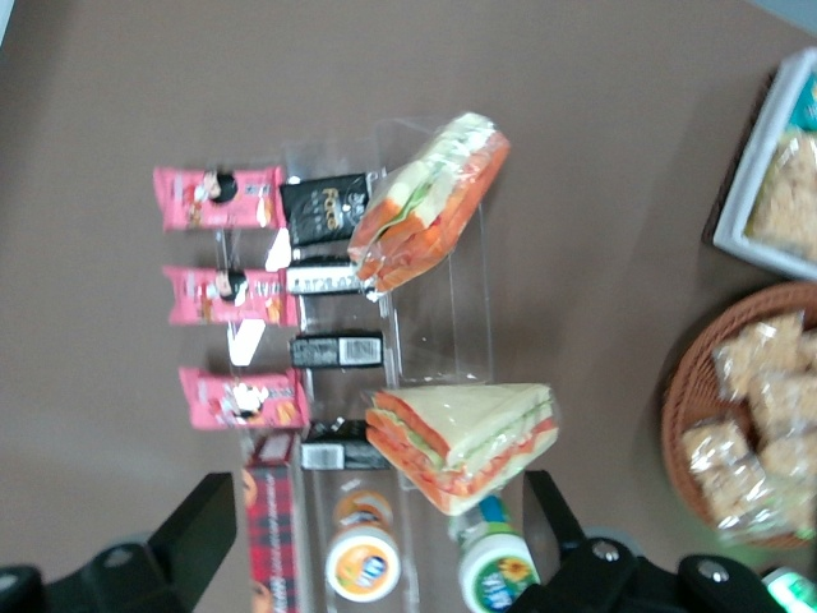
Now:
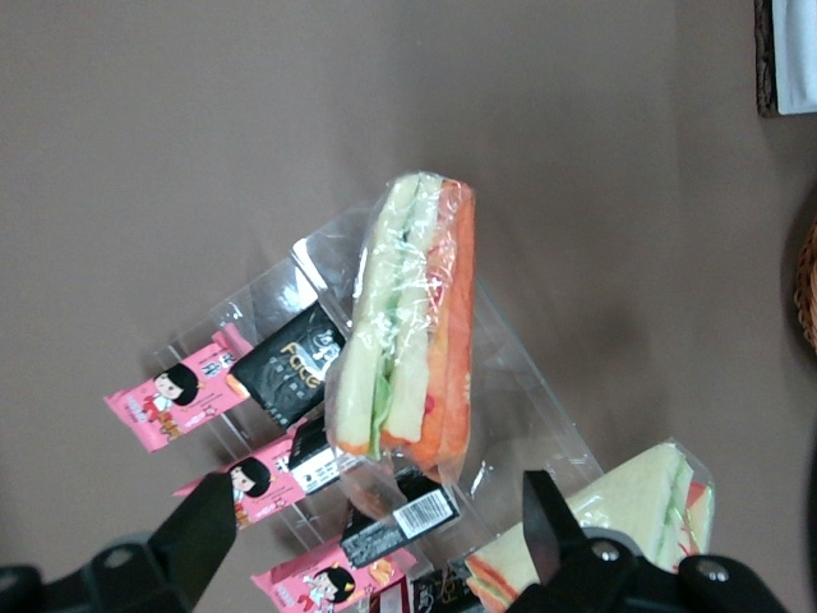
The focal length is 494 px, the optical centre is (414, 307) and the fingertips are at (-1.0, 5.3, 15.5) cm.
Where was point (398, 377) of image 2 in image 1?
[432, 191]
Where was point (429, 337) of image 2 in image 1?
[454, 190]
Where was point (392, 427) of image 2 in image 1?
[418, 211]
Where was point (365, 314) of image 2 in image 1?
[424, 157]
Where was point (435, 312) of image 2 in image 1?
[462, 183]
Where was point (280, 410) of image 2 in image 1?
[298, 231]
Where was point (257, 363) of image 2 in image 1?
[301, 189]
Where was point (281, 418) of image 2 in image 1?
[295, 237]
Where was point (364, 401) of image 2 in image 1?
[409, 188]
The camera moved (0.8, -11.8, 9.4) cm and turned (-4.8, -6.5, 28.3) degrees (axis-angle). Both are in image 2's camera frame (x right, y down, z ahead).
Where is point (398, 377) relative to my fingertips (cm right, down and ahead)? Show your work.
Match in image 1: (432, 191)
Lens distortion: small
With the camera's turn undone = (432, 191) rotated by (4.8, 6.5, -28.3) degrees = (418, 139)
Parallax in y = 139 - 377 = -238 px
Pixels from centre = 139 - 307 = -168 px
Depth = (focal length * move down - pixels from centre * move ahead) / parallax = (494 * (-11.8) - (-168) * 9.4) / (-238) = (-5829.2 - (-1579.2)) / (-238) = -4250 / (-238) = 17.9 cm
Right of the camera = (x - centre x) * depth / focal length = (398 - 414) * 17.9 / 494 = -0.6 cm
Down from the camera = (y - centre y) * depth / focal length = (377 - 307) * 17.9 / 494 = 2.5 cm
From the fingertips = (right, down, depth) - fingertips = (-0.6, 2.5, 17.9) - (-1.0, 5.3, 15.5) = (0.4, -2.8, 2.4) cm
Between the fingers? no
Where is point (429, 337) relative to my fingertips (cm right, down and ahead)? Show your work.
Match in image 1: (454, 190)
Lens distortion: small
With the camera's turn undone = (454, 190) rotated by (4.8, 6.5, -28.3) degrees = (438, 127)
Parallax in y = 127 - 337 = -210 px
Pixels from centre = 127 - 307 = -180 px
Depth = (focal length * move down - pixels from centre * move ahead) / parallax = (494 * (-11.8) - (-180) * 9.4) / (-210) = (-5829.2 - (-1692)) / (-210) = -4137.2 / (-210) = 19.7 cm
Right of the camera = (x - centre x) * depth / focal length = (429 - 414) * 19.7 / 494 = 0.6 cm
Down from the camera = (y - centre y) * depth / focal length = (337 - 307) * 19.7 / 494 = 1.2 cm
From the fingertips = (right, down, depth) - fingertips = (0.6, 1.2, 19.7) - (-1.0, 5.3, 15.5) = (1.6, -4.1, 4.2) cm
Between the fingers? no
